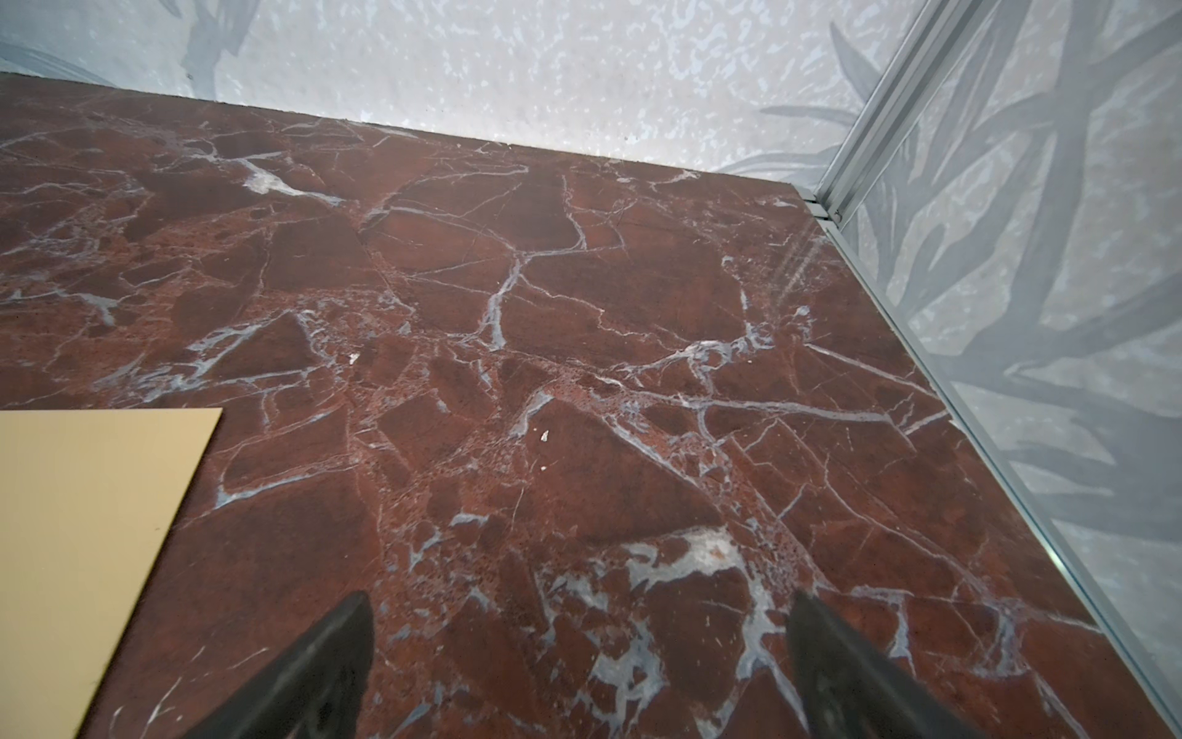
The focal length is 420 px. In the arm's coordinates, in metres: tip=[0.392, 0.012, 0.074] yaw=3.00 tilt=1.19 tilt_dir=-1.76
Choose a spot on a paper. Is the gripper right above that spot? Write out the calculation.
Paper: at (96, 470)
Spot straight below the gripper: (553, 663)
Error right in the image ≈ -0.179 m
Error up in the image ≈ 0.050 m
Image right, in the arm's axes = (cos(yaw), sin(yaw)) = (cos(3.00), sin(3.00)) = (-0.990, 0.141)
Image up, in the arm's axes = (-sin(yaw), cos(yaw)) = (-0.141, -0.990)
Move = error right × image right + error up × image up = -0.179 × (-0.990, 0.141) + 0.050 × (-0.141, -0.990) = (0.170, -0.075) m
New position = tip + move = (0.392, 0.012) + (0.170, -0.075) = (0.562, -0.063) m
Distance to move = √(0.170² + (-0.075)²) = 0.186 m
Lined up (within 0.02 m)? 0.186 ≥ 0.02, so no
